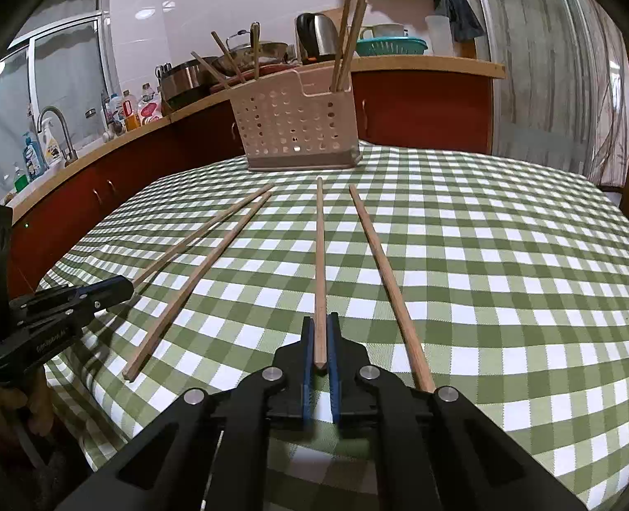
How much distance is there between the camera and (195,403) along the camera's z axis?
0.06 m

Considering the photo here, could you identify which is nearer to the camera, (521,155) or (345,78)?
(345,78)

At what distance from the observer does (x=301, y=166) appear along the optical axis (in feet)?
1.13

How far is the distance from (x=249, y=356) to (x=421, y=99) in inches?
25.77

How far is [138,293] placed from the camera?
186 mm

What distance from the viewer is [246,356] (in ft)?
0.41

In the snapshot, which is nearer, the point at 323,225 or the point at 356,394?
the point at 356,394

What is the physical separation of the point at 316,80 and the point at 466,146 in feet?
1.49

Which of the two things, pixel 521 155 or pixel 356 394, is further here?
pixel 521 155

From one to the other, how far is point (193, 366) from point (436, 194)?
0.831ft

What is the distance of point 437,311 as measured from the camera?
0.404 ft

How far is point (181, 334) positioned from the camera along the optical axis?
142mm

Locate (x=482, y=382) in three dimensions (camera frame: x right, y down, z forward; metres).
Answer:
(0.076, 0.057, 0.085)

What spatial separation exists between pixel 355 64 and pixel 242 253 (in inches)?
22.58

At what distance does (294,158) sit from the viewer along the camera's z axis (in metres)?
0.34

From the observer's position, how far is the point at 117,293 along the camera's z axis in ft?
0.51

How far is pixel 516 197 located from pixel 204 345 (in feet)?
1.04

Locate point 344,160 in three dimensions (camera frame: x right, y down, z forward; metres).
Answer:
(0.040, -0.127, 0.321)

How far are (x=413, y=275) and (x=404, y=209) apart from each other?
8.8 centimetres

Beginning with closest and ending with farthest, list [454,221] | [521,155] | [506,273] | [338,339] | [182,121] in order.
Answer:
[338,339]
[506,273]
[454,221]
[182,121]
[521,155]

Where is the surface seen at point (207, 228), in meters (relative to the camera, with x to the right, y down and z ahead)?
(-0.113, -0.029, 0.250)

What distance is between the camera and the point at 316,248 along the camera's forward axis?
181 millimetres

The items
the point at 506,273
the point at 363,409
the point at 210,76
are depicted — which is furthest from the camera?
the point at 210,76
